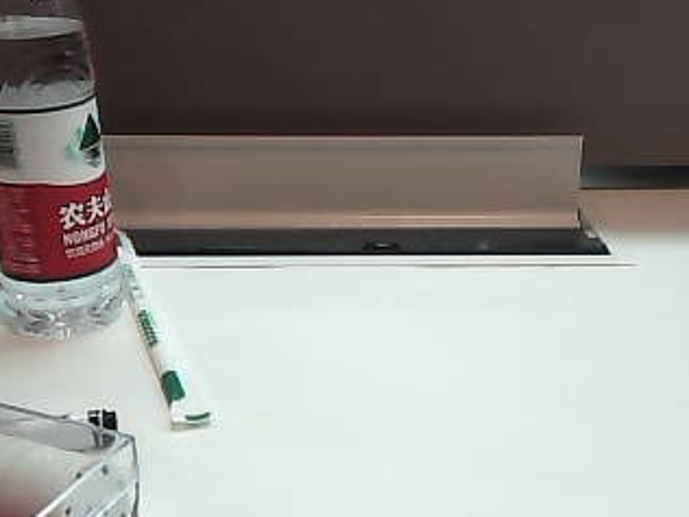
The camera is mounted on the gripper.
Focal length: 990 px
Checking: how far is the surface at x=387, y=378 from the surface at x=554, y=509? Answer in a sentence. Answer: From the surface at x=387, y=378 to the surface at x=554, y=509 it is 132 millimetres.
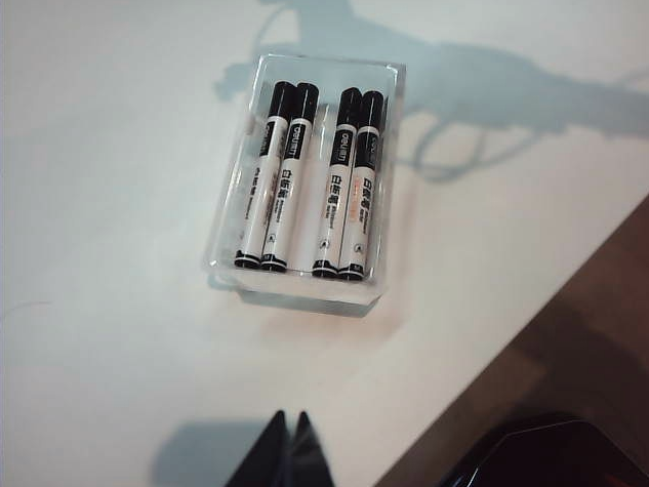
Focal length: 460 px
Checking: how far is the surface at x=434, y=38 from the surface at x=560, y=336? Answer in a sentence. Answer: From the surface at x=434, y=38 to the surface at x=560, y=336 it is 766 millimetres.
